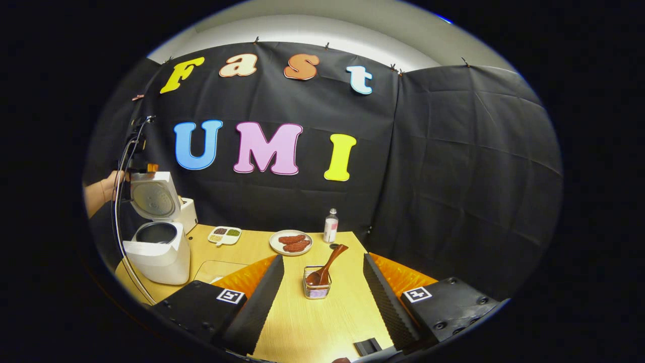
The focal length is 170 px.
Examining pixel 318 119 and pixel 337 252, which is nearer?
pixel 337 252

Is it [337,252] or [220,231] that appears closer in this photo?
[337,252]

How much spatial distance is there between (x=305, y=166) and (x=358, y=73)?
816 mm

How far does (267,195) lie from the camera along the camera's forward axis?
2.754ft

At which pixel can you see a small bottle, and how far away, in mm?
[330, 227], 701 mm

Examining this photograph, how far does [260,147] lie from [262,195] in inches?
11.54

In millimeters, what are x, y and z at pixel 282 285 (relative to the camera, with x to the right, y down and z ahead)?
(-132, 372, 422)

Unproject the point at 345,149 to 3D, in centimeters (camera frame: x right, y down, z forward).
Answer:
(13.1, -23.0, 90.2)

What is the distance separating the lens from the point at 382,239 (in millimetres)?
980

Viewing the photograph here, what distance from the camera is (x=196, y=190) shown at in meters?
0.718

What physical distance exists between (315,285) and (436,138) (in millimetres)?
978

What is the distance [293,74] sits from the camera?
0.726 metres

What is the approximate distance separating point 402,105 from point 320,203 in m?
0.949

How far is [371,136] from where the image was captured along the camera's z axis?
93.1cm

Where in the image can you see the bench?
(313, 327)

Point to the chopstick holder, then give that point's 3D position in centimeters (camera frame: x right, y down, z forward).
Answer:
(317, 290), at (-1.5, 34.0, 36.9)

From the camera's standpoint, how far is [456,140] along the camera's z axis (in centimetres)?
61.2

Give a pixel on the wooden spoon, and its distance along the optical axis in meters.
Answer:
(327,266), 0.422 meters

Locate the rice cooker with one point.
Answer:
(157, 252)

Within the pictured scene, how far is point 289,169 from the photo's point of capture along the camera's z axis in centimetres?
84.2

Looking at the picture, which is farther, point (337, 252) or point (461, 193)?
point (461, 193)

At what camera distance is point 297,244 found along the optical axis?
667 millimetres
